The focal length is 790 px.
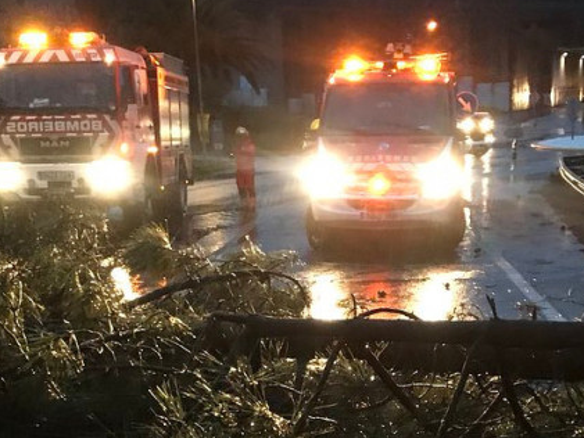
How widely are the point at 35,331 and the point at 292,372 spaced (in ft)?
3.76

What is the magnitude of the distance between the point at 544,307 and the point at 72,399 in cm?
516

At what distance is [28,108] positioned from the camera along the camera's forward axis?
11.3m

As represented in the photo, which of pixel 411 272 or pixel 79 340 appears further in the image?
pixel 411 272

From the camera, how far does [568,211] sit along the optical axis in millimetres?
13175

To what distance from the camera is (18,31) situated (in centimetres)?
2319

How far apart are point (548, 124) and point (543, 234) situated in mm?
43850

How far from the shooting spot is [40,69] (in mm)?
11309

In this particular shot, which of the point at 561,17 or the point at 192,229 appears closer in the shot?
the point at 192,229

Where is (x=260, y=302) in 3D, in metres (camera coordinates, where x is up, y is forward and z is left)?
(-0.40, 3.81, 0.15)

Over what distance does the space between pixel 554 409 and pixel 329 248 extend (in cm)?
778

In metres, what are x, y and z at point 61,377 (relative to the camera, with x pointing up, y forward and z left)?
(-0.49, 2.47, 0.71)

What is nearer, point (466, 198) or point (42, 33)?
point (42, 33)

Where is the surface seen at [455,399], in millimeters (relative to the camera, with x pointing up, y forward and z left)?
(-453, 1988, -410)

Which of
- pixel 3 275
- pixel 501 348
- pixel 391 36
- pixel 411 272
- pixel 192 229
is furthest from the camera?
pixel 391 36

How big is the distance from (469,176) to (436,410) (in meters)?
18.7

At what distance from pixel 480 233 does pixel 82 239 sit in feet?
24.8

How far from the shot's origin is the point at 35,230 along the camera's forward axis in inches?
181

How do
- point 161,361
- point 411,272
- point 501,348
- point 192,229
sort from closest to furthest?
1. point 501,348
2. point 161,361
3. point 411,272
4. point 192,229

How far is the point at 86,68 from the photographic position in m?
11.3

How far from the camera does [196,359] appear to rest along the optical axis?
2.55 metres

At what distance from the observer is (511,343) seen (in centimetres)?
211

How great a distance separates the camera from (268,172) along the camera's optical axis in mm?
24119
